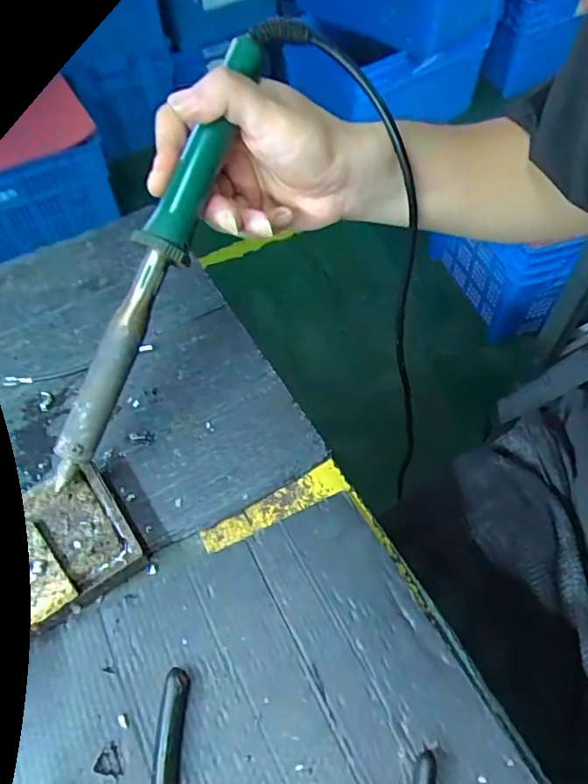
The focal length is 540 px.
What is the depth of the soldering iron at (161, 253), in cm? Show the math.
Edge pixels: (239, 37), (72, 478)
True size parallel to the image plane ≈ 25.7 cm
Size in the image = √((239 − 72)² + (478 − 37)²) = 472 px
Depth = focal length × true size / size in the image = 540 × 25.7 / 472 = 29.4 cm
